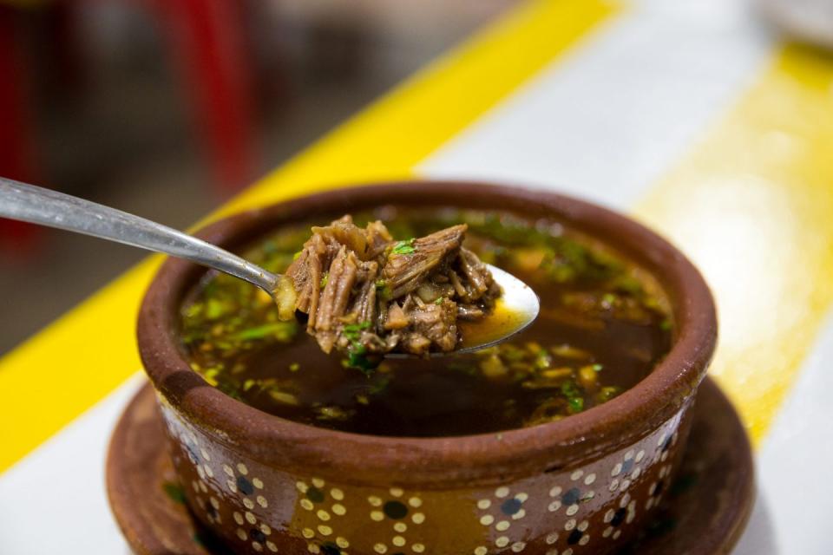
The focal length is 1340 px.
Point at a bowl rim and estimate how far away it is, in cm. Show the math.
Location: (454, 449)
Endpoints: (146, 367), (714, 345)
Apparent size = √((714 - 146)² + (367 - 345)²) = 568 px
Physical size ≈ 13.1 cm
Depth = focal length · physical size / apparent size = 1340 · 13.1 / 568 = 30.9 cm
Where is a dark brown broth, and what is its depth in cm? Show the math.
Location: (449, 388)
Endpoints: (189, 356), (668, 322)
Apparent size = √((668 - 189)² + (356 - 322)²) = 480 px
Physical size ≈ 12.6 cm
Depth = focal length · physical size / apparent size = 1340 · 12.6 / 480 = 35.2 cm
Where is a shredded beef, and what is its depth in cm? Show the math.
Location: (389, 289)
Endpoints: (290, 282), (498, 294)
Apparent size = √((498 - 290)² + (294 - 282)²) = 208 px
Physical size ≈ 5.1 cm
Depth = focal length · physical size / apparent size = 1340 · 5.1 / 208 = 32.9 cm
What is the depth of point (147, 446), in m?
0.363
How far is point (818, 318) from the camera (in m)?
0.437
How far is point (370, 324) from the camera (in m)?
0.319
